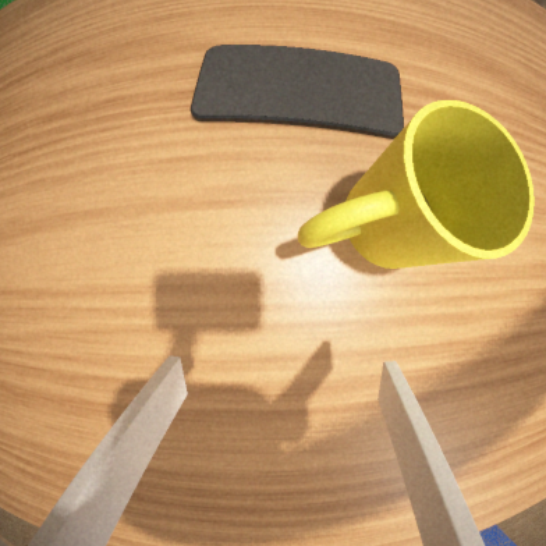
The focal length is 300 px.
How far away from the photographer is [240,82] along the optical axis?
0.178 m

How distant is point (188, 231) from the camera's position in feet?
0.601

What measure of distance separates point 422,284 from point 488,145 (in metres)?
0.104

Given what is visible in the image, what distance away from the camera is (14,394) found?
0.180 meters

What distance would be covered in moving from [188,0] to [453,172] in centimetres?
27.6

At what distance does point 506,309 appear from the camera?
180 mm

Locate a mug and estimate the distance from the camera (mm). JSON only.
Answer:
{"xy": [453, 184], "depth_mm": 144}

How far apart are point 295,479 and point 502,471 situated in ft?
0.664

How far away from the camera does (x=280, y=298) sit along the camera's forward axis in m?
0.181

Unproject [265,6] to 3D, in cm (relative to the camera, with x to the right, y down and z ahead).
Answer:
(-1.4, -23.5, 18.9)

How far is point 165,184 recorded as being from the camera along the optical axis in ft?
0.605

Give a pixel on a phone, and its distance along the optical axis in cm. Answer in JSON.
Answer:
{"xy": [298, 89], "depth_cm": 17.8}

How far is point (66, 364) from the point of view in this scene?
18.1 centimetres

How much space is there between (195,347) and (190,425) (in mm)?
56

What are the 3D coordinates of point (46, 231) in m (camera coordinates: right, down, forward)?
(-0.176, -0.033, 0.184)

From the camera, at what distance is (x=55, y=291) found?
183 mm
